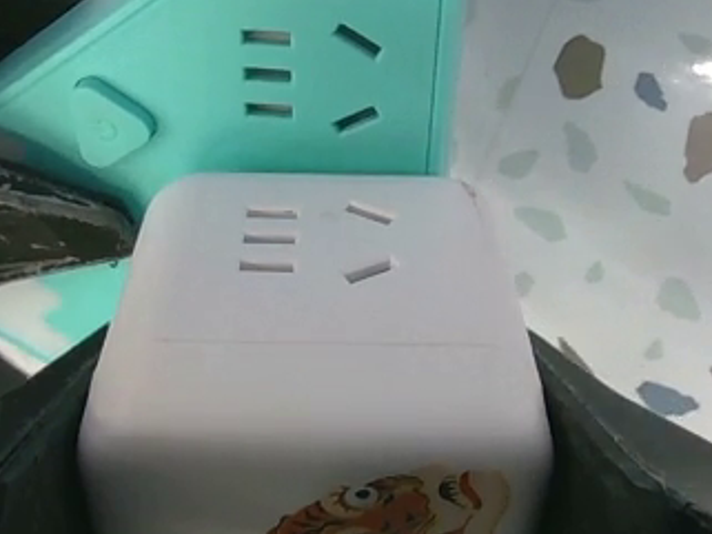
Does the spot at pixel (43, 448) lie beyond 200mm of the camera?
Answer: Nope.
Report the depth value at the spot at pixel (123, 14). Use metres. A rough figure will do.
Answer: 0.13
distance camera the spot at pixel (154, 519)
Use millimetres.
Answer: 103
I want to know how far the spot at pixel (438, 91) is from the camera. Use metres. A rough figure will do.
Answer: 0.14
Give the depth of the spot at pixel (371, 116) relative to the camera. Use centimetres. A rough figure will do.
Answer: 14
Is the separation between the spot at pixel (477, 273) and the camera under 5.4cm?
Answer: Nope.
